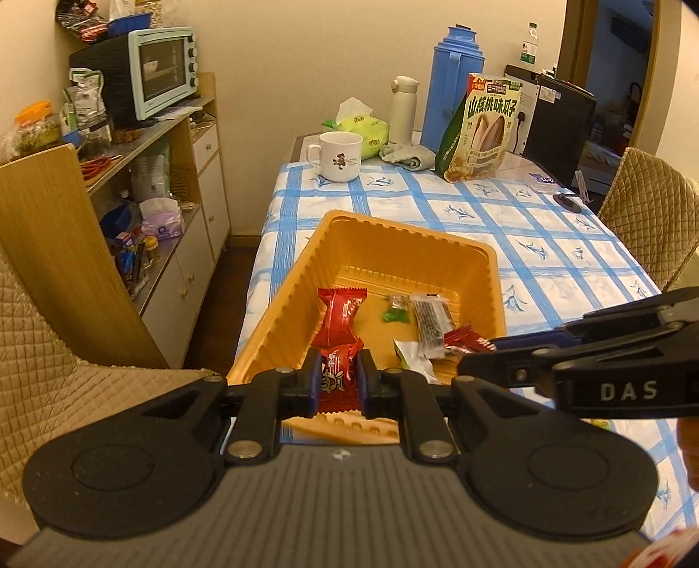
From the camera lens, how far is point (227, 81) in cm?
109.8

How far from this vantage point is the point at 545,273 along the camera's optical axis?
1.448ft

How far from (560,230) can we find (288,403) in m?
0.661

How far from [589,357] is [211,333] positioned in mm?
1244

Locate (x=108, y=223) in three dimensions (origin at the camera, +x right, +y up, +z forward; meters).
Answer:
(-0.733, 0.165, 0.828)

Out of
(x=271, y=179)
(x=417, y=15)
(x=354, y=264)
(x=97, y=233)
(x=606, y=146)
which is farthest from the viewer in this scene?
(x=606, y=146)

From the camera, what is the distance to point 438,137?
70.9cm

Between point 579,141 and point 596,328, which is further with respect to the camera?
point 579,141

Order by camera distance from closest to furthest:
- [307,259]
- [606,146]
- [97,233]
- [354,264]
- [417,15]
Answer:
1. [307,259]
2. [354,264]
3. [97,233]
4. [417,15]
5. [606,146]

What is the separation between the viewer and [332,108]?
120.5cm

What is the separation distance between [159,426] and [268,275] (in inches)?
13.67

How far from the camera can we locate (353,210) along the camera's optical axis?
53.1cm

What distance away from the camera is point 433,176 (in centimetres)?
66.4

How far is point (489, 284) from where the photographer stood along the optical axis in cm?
32.1

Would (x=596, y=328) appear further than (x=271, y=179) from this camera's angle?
No

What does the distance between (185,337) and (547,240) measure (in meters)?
1.080

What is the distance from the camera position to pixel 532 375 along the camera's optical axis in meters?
0.119

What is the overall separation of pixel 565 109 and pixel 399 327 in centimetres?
114.2

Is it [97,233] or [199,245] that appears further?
[199,245]

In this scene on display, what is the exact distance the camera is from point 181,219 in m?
0.965

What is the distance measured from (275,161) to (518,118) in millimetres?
1029

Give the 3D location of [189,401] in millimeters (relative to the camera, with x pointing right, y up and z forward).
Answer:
(-43, -35, 80)

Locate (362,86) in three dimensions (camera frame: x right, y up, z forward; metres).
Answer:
(0.087, 0.759, 1.144)
